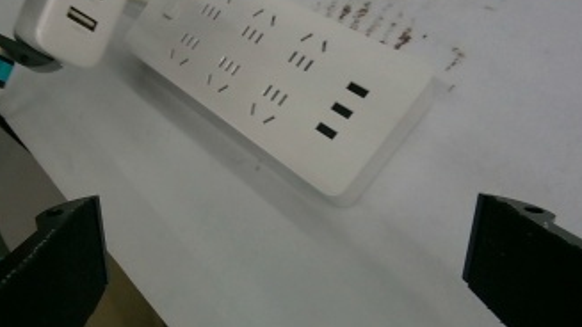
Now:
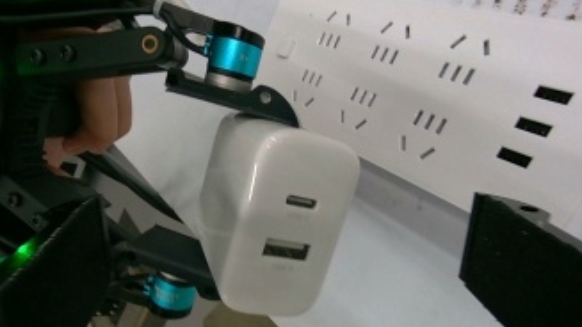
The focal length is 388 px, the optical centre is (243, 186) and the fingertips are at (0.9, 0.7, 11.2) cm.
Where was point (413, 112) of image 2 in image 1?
[265, 86]
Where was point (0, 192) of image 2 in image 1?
out of view
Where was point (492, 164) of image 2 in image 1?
[311, 134]
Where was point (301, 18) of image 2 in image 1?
out of view
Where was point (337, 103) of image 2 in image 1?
[207, 68]
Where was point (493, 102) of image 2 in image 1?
[320, 88]
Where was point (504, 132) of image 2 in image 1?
[323, 111]
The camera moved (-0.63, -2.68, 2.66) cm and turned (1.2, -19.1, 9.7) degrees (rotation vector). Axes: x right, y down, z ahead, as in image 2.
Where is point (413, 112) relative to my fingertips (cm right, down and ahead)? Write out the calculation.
In image 1: (265, 86)
Lens distortion: small
Corrected for the turn = (265, 86) rotated by (-1.2, 19.1, -9.7) degrees = (383, 74)
Shift in y = 74 - 112 = -38 px
Pixels from centre = 74 - 186 = -112 px
Depth = (focal length × move down - pixels from centre × move ahead) / shift = (388 × (-2.68) - (-112) × 2.66) / (-38) = (-1039.84 - (-297.92)) / (-38) = -741.92 / (-38) = 19.5 cm
Right of the camera = (x - centre x) × depth / focal length = (413 - 243) × 19.5 / 388 = 8.5 cm
Down from the camera = (y - centre y) × depth / focal length = (112 - 186) × 19.5 / 388 = -3.7 cm
From the fingertips = (right, down, depth) - fingertips = (8.5, -3.7, 19.5) - (0.9, 0.7, 11.2) = (7.6, -4.4, 8.3) cm
Between the fingers? no
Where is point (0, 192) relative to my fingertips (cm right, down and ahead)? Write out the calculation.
In image 1: out of view, so can't triangulate
Estimated depth ≈ 10.8 cm
Right of the camera = (x - centre x) × depth / focal length = (0 - 243) × 10.8 / 388 = -6.8 cm
Down from the camera = (y - centre y) × depth / focal length = (192 - 186) × 10.8 / 388 = 0.2 cm
From the fingertips = (right, down, depth) - fingertips = (-6.8, 0.2, 10.8) - (0.9, 0.7, 11.2) = (-7.7, -0.5, -0.4) cm
Between the fingers? no
